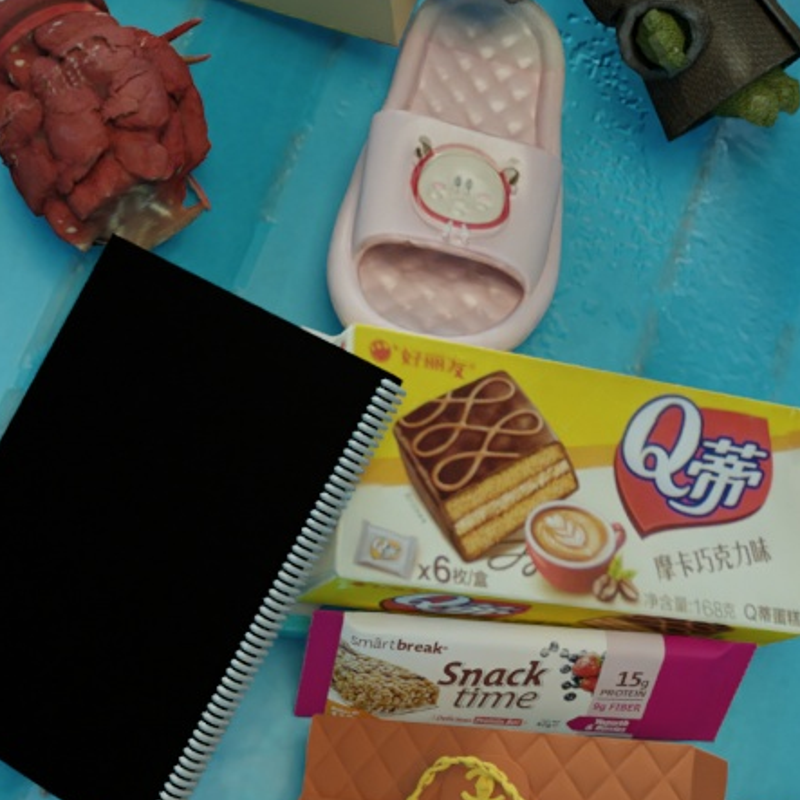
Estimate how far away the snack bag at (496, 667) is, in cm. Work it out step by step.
Edge pixels: (303, 661), (735, 690)
True size ≈ 19.1 cm
Size in the image = √((735 - 303)² + (690 - 661)²) = 433 px
Focal length ≈ 1660 px
Depth = focal length · true size / size in the image = 1660 · 19.1 / 433 = 73.2 cm
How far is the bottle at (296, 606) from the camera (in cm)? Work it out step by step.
Edge pixels: (324, 330), (304, 629)
True size ≈ 13.3 cm
Size in the image = √((324 - 304)² + (629 - 330)²) = 300 px
Depth = focal length · true size / size in the image = 1660 · 13.3 / 300 = 73.6 cm
